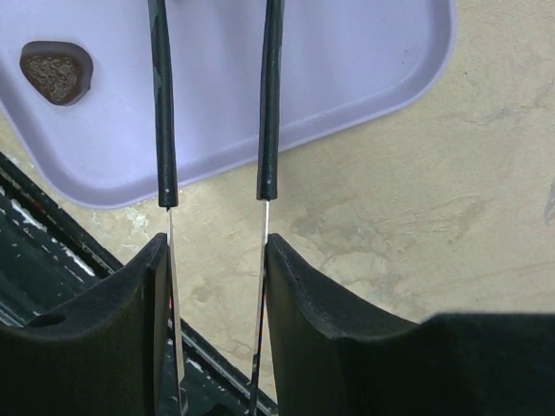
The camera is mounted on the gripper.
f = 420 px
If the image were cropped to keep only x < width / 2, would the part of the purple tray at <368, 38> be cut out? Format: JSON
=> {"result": "yes"}
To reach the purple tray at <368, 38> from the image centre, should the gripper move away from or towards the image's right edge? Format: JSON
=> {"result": "towards"}
